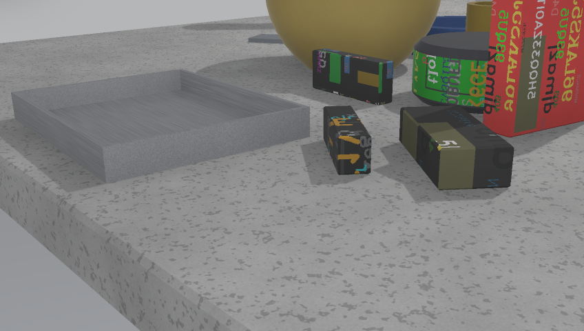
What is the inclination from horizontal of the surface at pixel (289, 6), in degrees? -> Roughly 83°.
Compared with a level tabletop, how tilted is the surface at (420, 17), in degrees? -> Roughly 75°.
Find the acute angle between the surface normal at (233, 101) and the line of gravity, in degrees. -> Roughly 90°.
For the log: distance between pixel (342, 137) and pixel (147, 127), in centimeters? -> Roughly 11.9 cm.
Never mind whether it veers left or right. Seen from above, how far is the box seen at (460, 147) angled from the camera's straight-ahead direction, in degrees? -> Roughly 4°.
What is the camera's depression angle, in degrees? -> Roughly 19°.
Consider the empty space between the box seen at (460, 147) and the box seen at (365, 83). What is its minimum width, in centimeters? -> Roughly 7.3 cm.
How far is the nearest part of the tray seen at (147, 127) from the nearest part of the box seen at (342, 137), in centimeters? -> Roughly 0.8 cm.
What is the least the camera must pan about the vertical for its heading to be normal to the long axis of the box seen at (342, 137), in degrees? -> Roughly 86°.
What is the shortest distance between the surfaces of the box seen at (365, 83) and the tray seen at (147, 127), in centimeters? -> Roughly 7.0 cm.
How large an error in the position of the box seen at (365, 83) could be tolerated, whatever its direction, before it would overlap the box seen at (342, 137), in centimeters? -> Roughly 7.0 cm.
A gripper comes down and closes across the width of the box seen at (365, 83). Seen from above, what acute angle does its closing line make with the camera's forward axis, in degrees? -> Roughly 54°.
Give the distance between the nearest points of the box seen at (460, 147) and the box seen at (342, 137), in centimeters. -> Roughly 2.2 cm.
